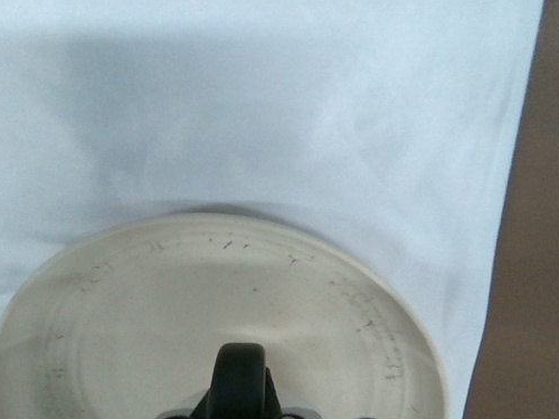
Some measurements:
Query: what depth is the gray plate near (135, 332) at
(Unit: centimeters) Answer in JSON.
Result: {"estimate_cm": 22}
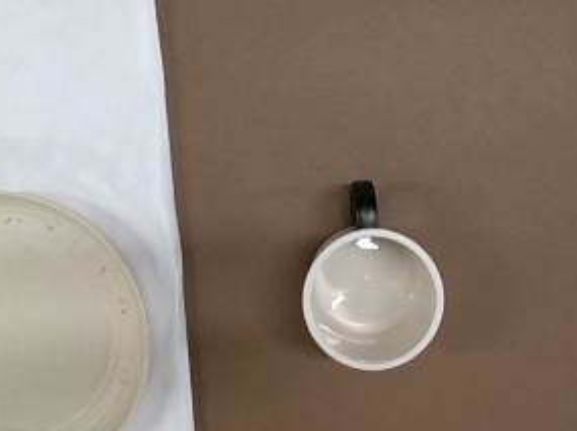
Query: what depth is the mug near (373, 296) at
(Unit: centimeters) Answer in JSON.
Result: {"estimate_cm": 60}
